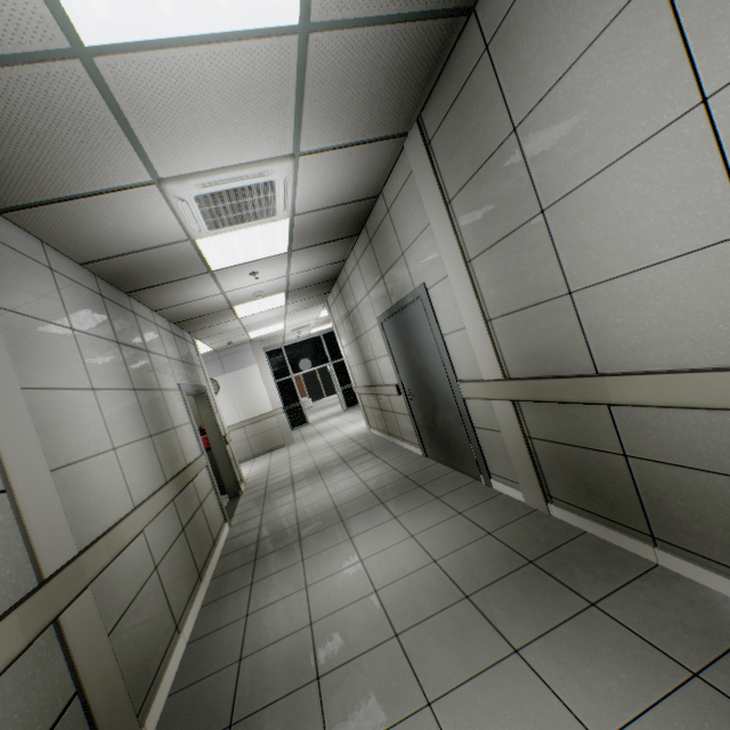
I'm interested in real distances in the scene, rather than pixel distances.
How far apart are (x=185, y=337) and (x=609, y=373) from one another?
6.76 metres

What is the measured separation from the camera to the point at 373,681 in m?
1.95

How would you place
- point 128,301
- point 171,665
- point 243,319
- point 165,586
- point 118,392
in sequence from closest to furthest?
point 171,665
point 165,586
point 118,392
point 128,301
point 243,319

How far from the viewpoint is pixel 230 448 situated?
743 cm

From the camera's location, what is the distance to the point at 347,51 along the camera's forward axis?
6.66 ft

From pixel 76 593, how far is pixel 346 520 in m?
2.66

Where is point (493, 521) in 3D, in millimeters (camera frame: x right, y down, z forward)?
(1083, 1323, 3080)

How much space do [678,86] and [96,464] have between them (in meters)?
3.62

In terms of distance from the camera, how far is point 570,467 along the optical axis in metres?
2.53

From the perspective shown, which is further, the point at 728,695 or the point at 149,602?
the point at 149,602

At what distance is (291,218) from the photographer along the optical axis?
3838 mm

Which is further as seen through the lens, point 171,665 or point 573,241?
point 171,665

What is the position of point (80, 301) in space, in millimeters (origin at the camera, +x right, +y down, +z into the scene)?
(-2409, -536, 3090)

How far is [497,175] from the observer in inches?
90.2

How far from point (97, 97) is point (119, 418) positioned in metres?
2.29

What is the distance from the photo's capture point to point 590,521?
250 cm

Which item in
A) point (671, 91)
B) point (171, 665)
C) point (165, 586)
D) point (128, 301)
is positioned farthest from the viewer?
point (128, 301)

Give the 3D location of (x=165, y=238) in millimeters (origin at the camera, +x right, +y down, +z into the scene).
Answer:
(-1832, -1160, 3359)

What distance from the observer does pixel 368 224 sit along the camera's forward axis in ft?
15.0

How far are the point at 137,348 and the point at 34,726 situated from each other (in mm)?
3311

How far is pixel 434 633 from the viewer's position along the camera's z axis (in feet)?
6.98

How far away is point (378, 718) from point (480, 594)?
90cm

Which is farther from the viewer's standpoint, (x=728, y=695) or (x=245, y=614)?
(x=245, y=614)
